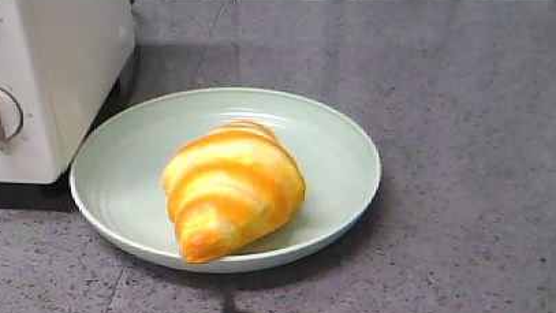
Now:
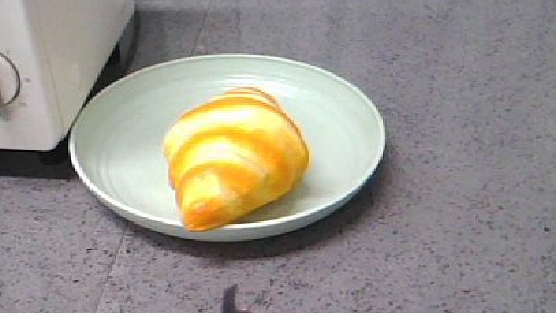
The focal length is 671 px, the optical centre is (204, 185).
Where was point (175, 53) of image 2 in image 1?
[175, 87]
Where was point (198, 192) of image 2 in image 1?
[197, 224]
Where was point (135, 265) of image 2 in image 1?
[135, 297]
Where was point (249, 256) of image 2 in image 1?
[248, 287]
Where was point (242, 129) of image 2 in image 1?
[240, 162]
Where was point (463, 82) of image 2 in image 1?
[459, 114]
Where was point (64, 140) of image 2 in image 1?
[65, 173]
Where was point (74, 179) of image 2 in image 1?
[74, 212]
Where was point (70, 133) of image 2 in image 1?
[70, 166]
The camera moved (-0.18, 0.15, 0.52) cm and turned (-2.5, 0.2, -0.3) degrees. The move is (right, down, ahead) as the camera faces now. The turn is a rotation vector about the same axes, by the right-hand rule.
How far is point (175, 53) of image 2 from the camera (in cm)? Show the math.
Match in image 1: (175, 87)
Lens distortion: small
Without the rotation = (175, 87) rotated by (2.5, -0.2, 0.3) degrees = (173, 57)
Disparity in y = 57 - 53 = 4 px, too small to triangulate
Estimated depth: about 56.6 cm
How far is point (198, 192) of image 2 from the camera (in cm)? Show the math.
Match in image 1: (197, 224)
Lens distortion: small
Without the rotation = (197, 224) rotated by (2.5, -0.2, 0.3) degrees = (195, 195)
Disparity in x = 195 - 198 = -3 px, too small to triangulate
Estimated depth: about 33.9 cm
